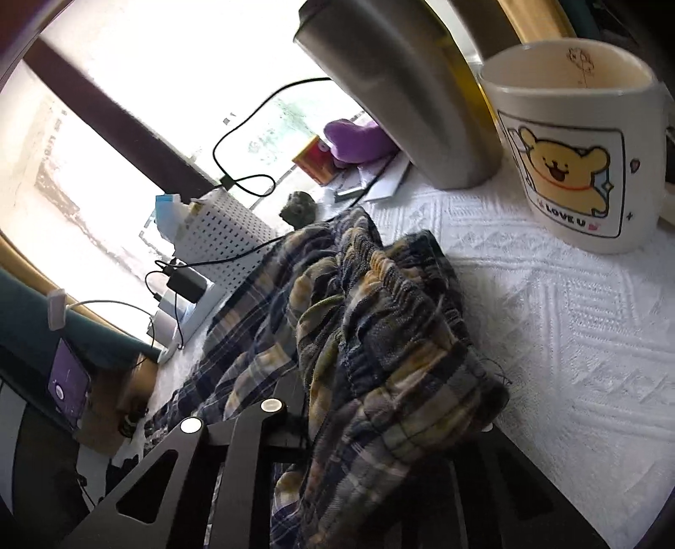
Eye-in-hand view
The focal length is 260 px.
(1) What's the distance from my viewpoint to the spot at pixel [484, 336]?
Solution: That's 105 mm.
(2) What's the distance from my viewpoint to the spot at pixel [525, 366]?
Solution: That's 83 mm.
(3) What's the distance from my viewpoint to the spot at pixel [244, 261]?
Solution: That's 326 mm.
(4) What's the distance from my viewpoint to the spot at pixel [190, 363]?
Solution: That's 361 mm.
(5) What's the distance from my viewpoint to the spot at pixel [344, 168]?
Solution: That's 331 mm.
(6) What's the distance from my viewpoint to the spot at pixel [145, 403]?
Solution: That's 427 mm.
